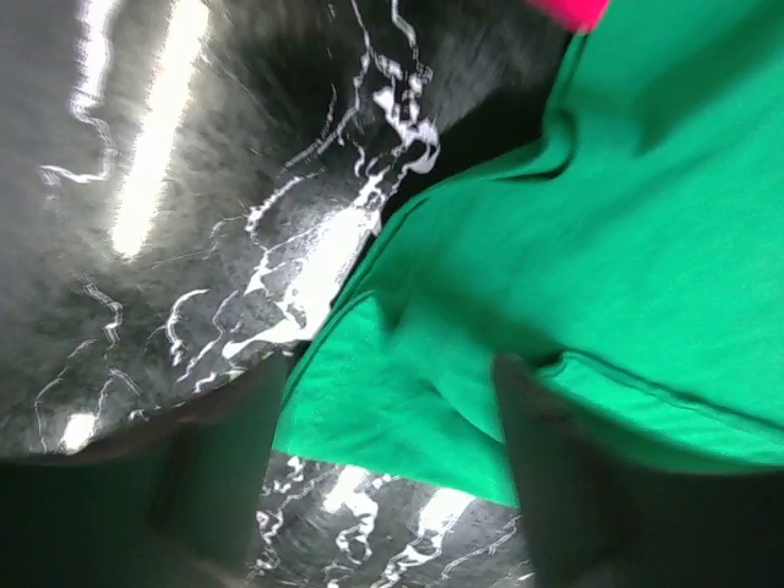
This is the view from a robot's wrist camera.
Prompt: You're trying to reach the green cloth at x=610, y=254. Move left or right?
Response: Right

Prompt: what depth is the green cloth at
Answer in centimeters.
Response: 19.5cm

